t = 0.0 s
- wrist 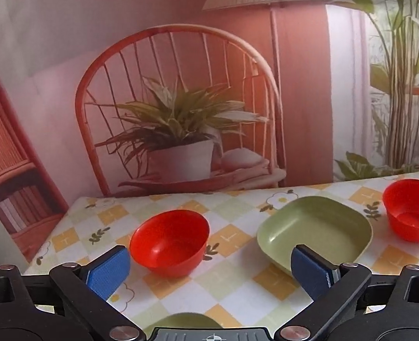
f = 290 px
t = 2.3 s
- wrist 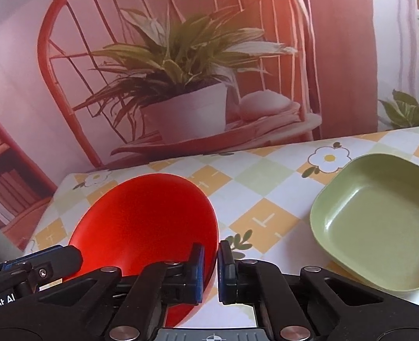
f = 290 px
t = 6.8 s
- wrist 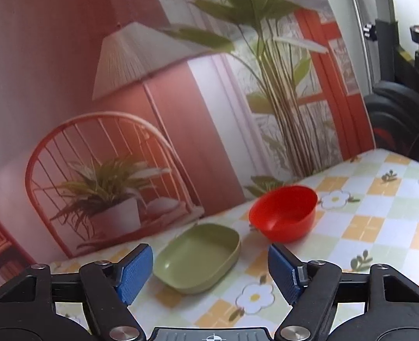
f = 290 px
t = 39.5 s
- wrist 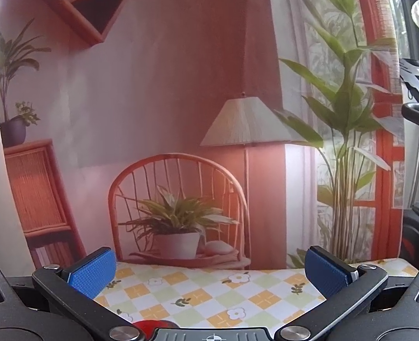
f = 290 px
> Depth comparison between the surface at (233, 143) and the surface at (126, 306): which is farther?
surface at (233, 143)
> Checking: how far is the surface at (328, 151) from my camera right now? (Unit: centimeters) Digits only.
75.8
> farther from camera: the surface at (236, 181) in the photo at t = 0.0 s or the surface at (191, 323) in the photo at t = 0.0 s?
surface at (236, 181) in the photo at t = 0.0 s
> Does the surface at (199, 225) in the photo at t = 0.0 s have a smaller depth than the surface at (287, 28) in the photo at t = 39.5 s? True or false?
true
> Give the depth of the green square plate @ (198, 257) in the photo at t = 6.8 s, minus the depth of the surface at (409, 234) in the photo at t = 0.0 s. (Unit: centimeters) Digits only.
18.3
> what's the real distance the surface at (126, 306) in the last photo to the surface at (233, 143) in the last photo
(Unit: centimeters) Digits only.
49.0
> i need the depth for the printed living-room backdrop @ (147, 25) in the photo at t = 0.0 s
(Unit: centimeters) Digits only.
45.0
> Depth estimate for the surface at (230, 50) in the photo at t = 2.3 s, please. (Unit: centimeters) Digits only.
39.5
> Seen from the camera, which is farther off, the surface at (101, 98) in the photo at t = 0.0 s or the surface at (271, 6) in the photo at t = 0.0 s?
surface at (101, 98) in the photo at t = 0.0 s
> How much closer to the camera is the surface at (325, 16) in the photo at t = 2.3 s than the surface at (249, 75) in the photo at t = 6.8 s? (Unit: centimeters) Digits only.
28.5
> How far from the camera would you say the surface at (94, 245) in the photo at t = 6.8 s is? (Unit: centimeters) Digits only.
75.1
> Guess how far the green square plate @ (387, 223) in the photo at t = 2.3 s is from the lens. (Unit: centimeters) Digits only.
24.8
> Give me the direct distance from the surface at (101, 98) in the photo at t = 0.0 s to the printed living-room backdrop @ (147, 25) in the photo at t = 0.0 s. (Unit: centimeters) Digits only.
16.4
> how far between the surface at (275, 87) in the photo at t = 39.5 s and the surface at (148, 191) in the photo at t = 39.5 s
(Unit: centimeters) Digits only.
44.5
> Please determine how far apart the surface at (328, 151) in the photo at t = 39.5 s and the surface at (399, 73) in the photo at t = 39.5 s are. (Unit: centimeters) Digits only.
33.7
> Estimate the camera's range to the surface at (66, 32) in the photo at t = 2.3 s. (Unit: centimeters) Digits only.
33.6
